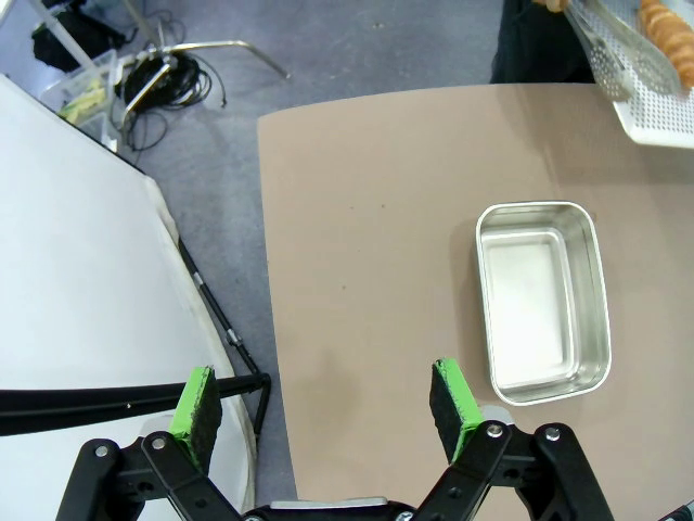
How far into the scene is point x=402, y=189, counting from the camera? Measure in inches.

roughly 16.1in

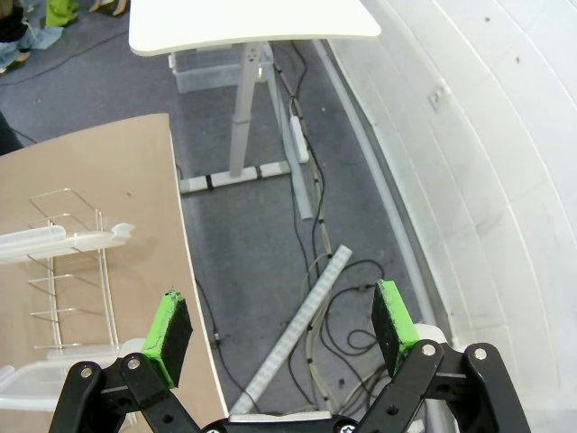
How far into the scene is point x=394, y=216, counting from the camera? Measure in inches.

roughly 59.3in

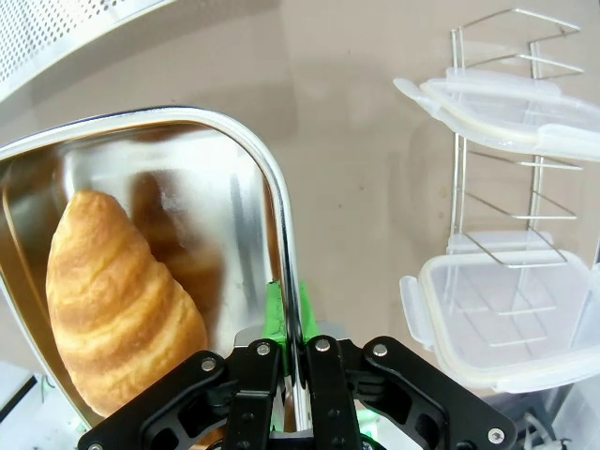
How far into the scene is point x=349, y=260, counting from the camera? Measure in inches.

roughly 13.2in

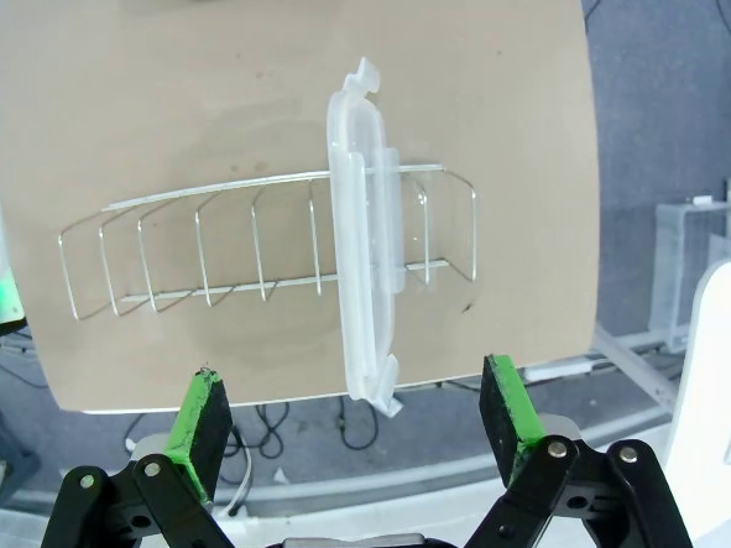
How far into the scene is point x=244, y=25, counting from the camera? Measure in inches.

roughly 13.1in

